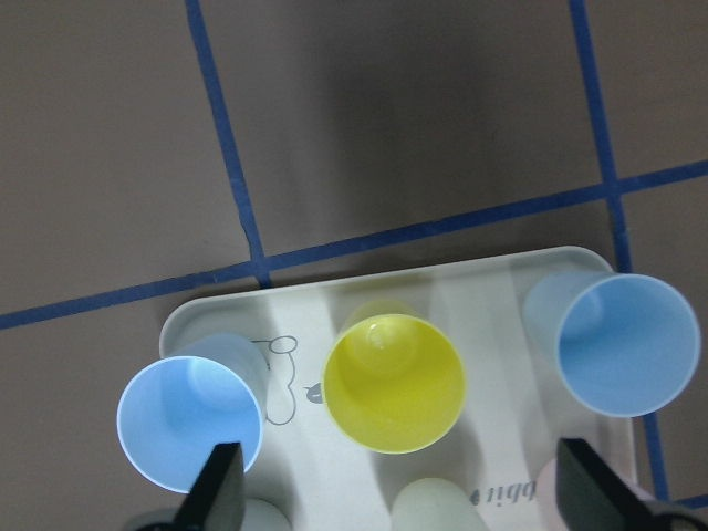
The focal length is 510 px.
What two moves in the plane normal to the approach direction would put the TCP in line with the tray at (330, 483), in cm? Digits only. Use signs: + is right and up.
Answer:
(-3.3, -11.7)
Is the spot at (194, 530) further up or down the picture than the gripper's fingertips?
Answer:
down
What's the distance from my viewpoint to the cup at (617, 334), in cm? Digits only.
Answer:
31.2
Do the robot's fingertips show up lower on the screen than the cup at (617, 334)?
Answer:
yes
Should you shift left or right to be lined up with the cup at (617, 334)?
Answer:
right
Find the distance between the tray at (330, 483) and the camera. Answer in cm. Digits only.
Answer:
36.0
